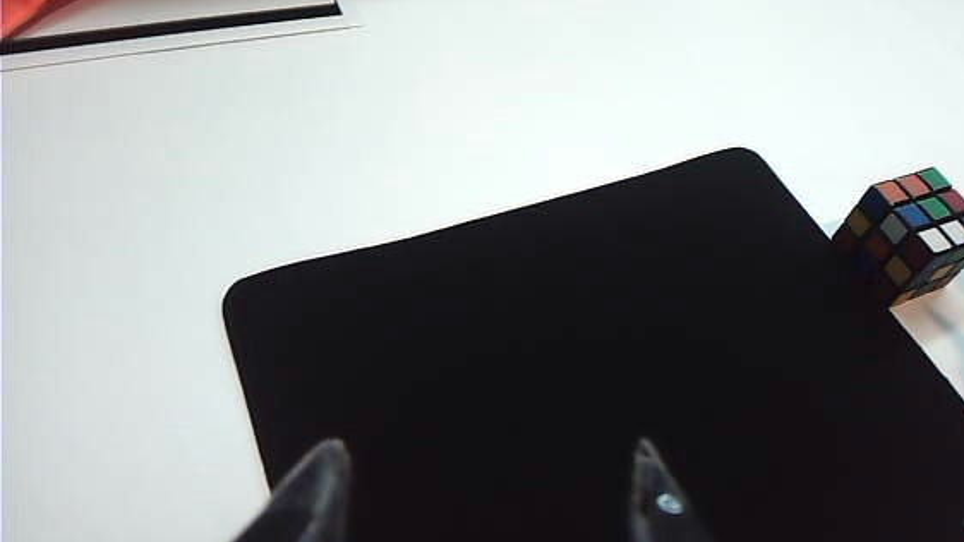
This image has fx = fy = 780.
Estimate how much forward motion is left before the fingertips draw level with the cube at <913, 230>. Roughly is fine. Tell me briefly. 324 mm ahead.
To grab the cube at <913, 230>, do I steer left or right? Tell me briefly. Easy: right.
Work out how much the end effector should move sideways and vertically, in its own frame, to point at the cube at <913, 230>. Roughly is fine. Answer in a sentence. Go 213 mm right and 180 mm down.
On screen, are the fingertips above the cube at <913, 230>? No.
